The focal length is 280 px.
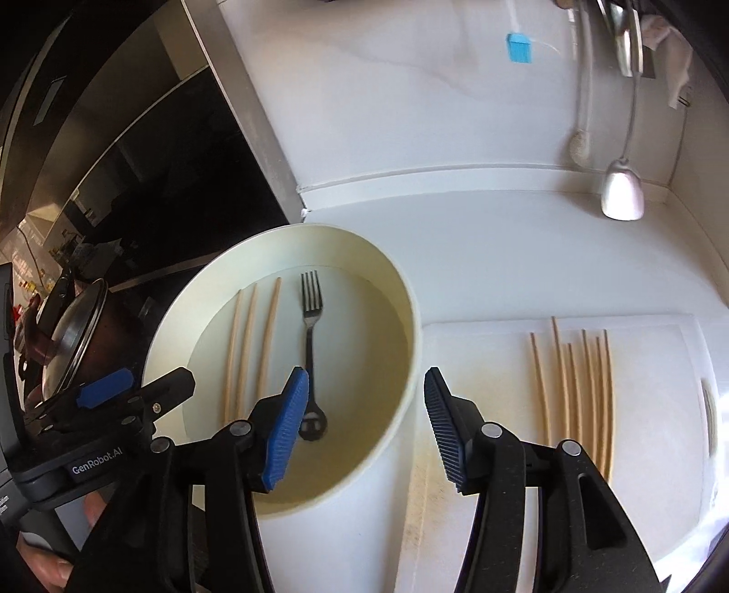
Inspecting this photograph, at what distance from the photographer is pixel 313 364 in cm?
25.1

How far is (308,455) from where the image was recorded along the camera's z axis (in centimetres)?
20.4

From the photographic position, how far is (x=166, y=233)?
1.314 ft

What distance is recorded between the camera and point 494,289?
0.275 m

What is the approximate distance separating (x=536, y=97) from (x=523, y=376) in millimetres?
368

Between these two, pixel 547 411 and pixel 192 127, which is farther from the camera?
pixel 192 127

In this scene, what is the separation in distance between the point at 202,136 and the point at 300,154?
15.6 cm

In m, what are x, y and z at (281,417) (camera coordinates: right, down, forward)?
(-0.028, 0.035, 0.084)

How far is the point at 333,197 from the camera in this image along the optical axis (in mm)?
423

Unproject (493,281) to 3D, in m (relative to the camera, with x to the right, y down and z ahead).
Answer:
(0.138, -0.032, 0.281)

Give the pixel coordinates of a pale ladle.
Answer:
(622, 192)

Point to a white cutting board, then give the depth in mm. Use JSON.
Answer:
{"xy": [479, 347], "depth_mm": 236}

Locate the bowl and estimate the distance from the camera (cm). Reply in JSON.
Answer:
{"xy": [345, 236], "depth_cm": 26.6}

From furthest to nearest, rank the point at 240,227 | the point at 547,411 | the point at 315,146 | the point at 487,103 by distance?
the point at 240,227 → the point at 315,146 → the point at 487,103 → the point at 547,411

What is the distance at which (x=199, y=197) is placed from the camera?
34.2cm

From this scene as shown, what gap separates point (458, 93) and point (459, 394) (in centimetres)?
36.4

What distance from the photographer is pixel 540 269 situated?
27.5 centimetres

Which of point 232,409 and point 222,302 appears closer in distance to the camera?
point 232,409

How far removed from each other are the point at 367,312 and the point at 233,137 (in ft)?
0.894

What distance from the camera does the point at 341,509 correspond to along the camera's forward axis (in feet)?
0.622
